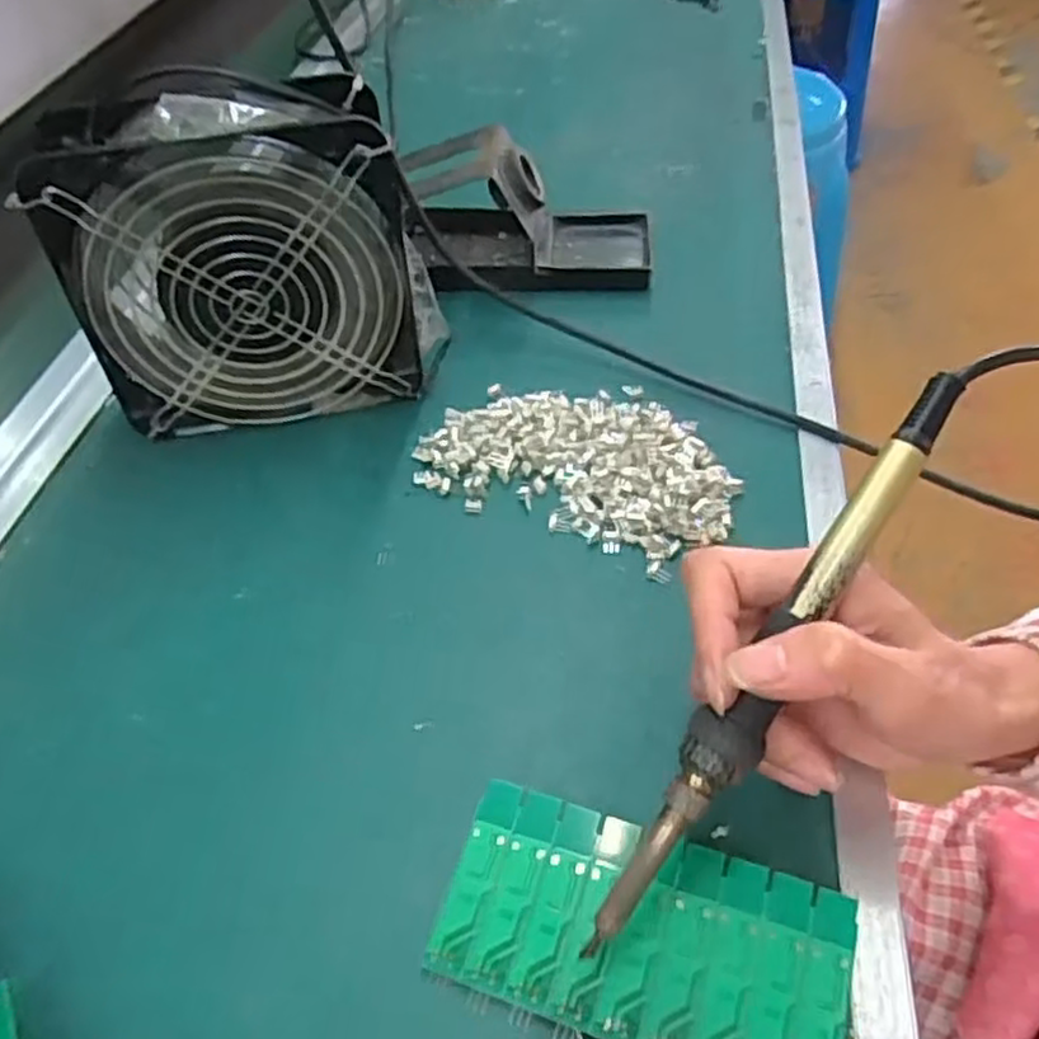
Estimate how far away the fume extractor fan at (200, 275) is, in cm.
41.0
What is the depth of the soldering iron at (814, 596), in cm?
25.4
